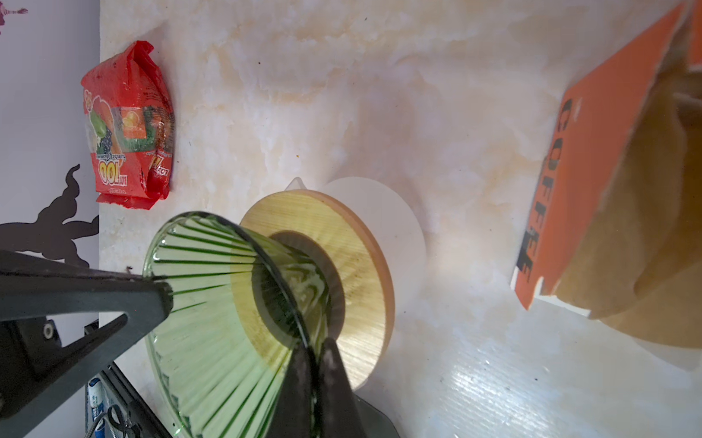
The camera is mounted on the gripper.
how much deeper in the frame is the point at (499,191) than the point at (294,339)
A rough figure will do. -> 6 centimeters
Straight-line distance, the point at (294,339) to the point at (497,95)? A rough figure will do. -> 17 centimeters
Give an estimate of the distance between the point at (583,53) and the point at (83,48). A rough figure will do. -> 67 centimeters
